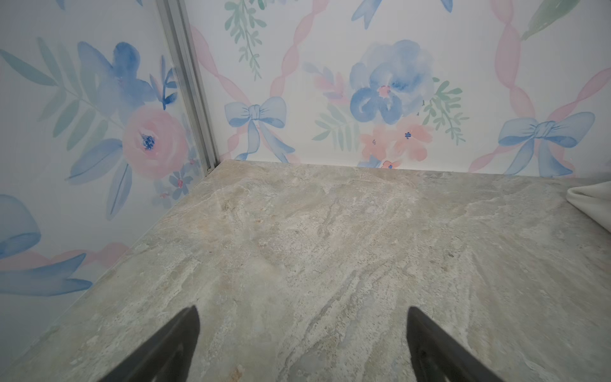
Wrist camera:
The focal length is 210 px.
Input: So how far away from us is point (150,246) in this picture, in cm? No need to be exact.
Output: Roughly 29 cm from the viewpoint.
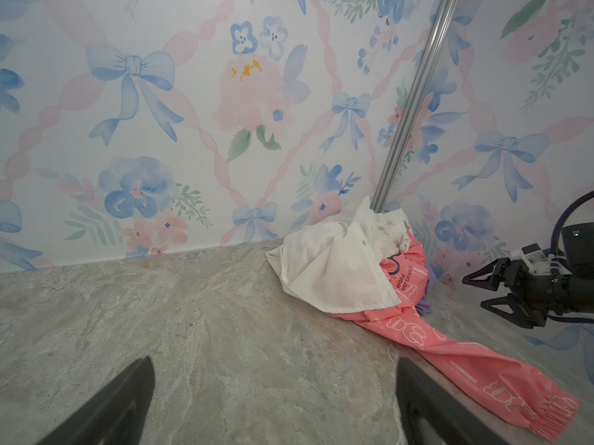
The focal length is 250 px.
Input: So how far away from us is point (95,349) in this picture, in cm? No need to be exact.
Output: Roughly 34 cm from the viewpoint.
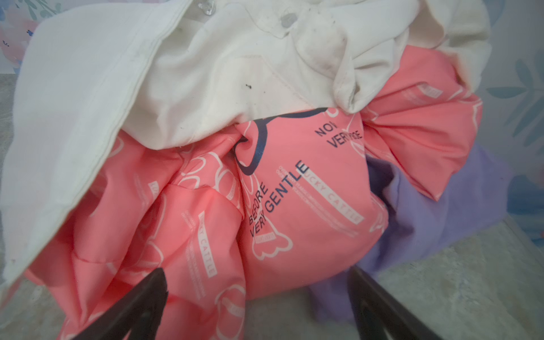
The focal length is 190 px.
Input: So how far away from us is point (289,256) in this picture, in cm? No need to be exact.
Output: Roughly 11 cm from the viewpoint.
